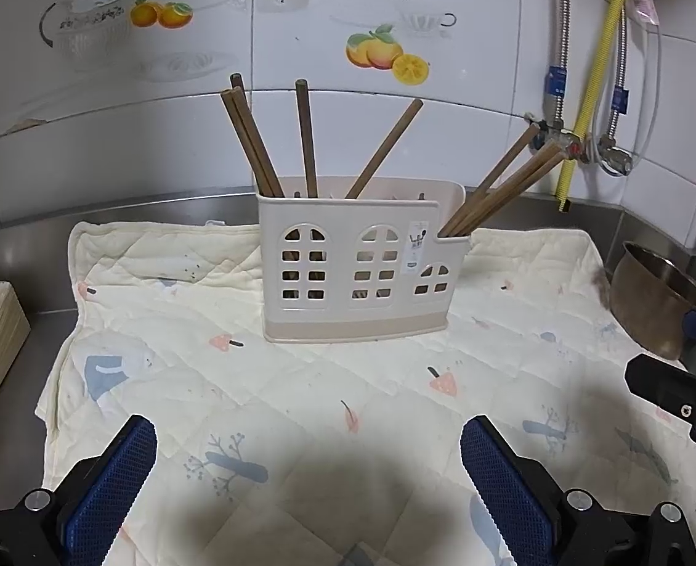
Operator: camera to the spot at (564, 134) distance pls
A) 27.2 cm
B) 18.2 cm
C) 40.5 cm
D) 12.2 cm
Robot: C)
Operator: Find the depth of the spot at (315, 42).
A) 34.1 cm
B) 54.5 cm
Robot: A)
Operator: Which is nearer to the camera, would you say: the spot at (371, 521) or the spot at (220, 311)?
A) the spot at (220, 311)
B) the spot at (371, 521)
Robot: B)
